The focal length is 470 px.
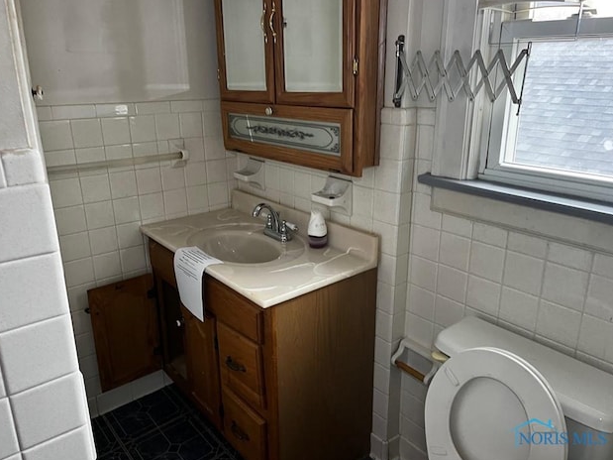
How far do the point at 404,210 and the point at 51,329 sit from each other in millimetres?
1095

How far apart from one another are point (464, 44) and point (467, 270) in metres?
0.64

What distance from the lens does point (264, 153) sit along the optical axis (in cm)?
179

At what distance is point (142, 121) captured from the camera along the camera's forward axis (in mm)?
1882

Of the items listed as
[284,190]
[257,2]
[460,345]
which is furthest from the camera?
[284,190]

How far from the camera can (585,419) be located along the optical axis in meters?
1.00

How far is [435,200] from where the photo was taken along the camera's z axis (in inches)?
56.5

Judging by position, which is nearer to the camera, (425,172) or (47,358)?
(47,358)

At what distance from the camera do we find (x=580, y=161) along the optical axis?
1.18 meters

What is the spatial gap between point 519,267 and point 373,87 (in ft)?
2.16

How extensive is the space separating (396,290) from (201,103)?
1.15 meters

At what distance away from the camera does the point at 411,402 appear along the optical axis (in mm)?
1686

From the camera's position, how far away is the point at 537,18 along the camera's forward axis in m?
1.18

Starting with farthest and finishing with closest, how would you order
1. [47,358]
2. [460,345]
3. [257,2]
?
[257,2]
[460,345]
[47,358]

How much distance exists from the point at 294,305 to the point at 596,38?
1.03 metres

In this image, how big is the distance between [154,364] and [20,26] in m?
1.43

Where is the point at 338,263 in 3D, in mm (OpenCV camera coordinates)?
(107, 112, 1585)

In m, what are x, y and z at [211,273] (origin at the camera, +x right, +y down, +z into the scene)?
(-0.31, 0.14, 1.53)

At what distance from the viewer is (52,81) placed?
65.3 inches

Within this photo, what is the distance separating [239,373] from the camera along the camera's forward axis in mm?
1578

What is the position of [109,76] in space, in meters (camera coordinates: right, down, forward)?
(-0.75, -0.58, 1.77)

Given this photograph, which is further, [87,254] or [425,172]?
[87,254]

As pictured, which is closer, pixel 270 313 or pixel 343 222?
pixel 270 313
